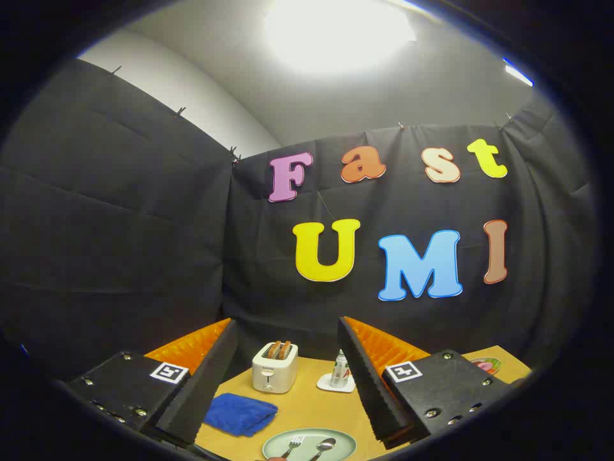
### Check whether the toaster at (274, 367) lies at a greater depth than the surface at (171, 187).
no

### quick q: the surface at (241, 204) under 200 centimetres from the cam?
yes

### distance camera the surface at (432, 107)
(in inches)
About 51.1 inches from the camera.

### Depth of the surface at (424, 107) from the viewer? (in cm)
133.6 centimetres.

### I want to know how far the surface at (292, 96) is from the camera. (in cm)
Somewhere near 151.4 centimetres.

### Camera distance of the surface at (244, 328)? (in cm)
Maybe 88.7 centimetres.

